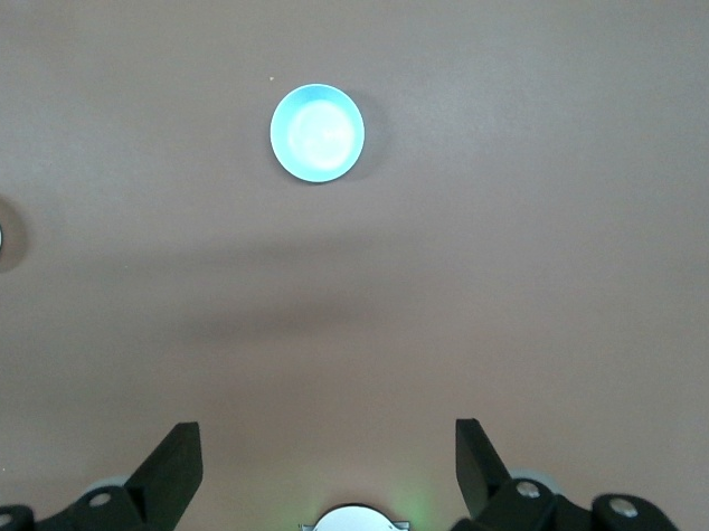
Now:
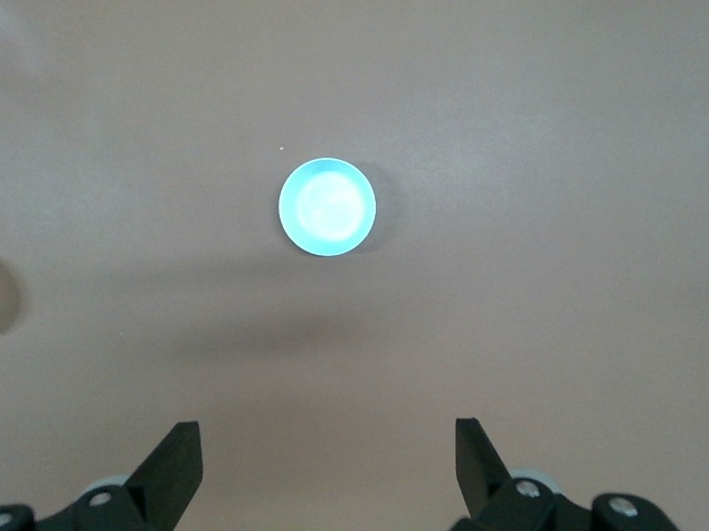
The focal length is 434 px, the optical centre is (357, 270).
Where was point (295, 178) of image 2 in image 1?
[286, 106]
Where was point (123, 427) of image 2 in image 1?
[133, 355]
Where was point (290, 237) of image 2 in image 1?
[283, 165]
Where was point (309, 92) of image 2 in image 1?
[296, 19]
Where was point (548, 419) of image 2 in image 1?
[534, 340]
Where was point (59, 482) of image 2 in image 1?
[78, 406]
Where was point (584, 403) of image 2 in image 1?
[569, 323]
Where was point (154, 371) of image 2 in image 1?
[159, 301]
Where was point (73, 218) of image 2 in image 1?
[73, 154]
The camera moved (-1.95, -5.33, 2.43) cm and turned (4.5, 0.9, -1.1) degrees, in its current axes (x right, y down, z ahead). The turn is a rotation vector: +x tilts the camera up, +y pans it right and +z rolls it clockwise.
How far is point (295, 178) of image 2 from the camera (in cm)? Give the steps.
Match in image 1: (286, 106)
Lens distortion: small
Without the rotation = (286, 106) rotated by (-4.5, -0.9, 1.1) degrees = (284, 142)
Disparity in y = 142 − 178 = -36 px
Pixels from centre = 142 − 270 = -128 px
Depth = (focal length × move down − pixels from centre × move ahead) / disparity = (434 × (-5.33) − (-128) × 2.43) / (-36) = (-2313.22 − (-311.04)) / (-36) = -2002.18 / (-36) = 55.6 cm
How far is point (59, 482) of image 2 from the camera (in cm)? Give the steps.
Match in image 1: (78, 406)
Lens distortion: small
Without the rotation = (78, 406) rotated by (-4.5, -0.9, 1.1) degrees = (57, 440)
Disparity in y = 440 − 482 = -42 px
Pixels from centre = 440 − 270 = 170 px
Depth = (focal length × move down − pixels from centre × move ahead) / disparity = (434 × (-5.33) − 170 × 2.43) / (-42) = (-2313.22 − 413.1) / (-42) = -2726.32 / (-42) = 64.9 cm
